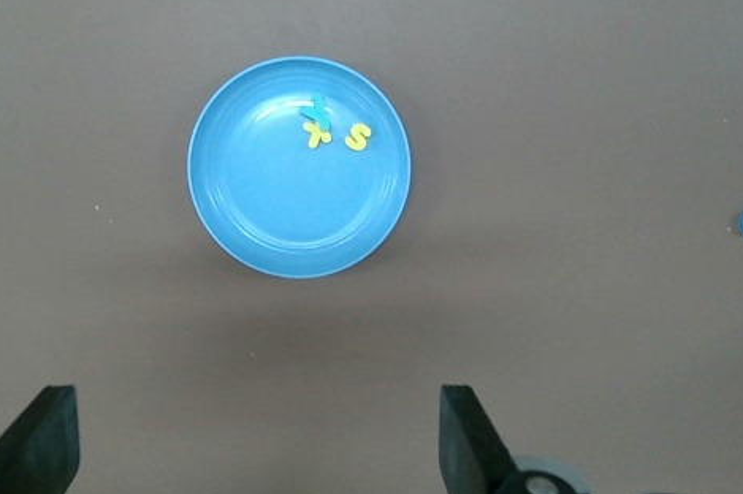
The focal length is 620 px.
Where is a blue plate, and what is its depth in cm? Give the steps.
Pixel: (297, 211)
Opposite edges: (189, 167), (409, 167)
Size in pixels = 409 - 189 = 220 px
True size ≈ 19.5 cm
Depth = focal length · true size / size in pixels = 620 · 19.5 / 220 = 55.0 cm
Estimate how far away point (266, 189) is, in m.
0.56
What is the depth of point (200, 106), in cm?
56.6
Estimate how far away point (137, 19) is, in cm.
56.0
